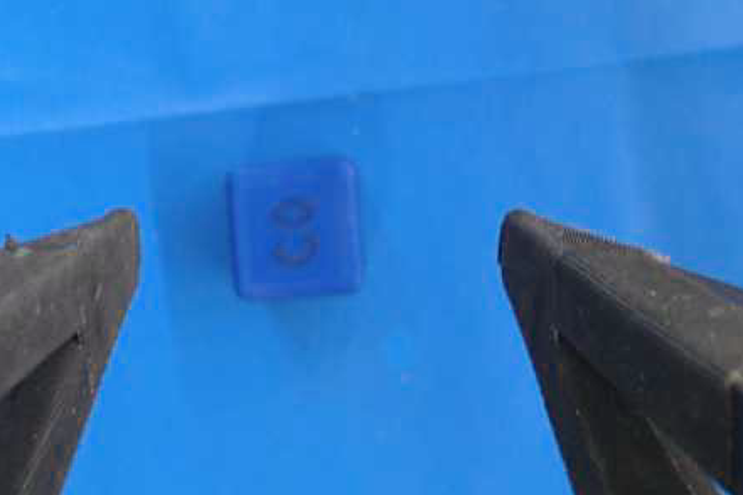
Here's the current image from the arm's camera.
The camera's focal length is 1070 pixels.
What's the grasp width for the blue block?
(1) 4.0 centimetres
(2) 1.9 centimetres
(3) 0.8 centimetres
1
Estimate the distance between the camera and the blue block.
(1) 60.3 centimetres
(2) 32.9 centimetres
2
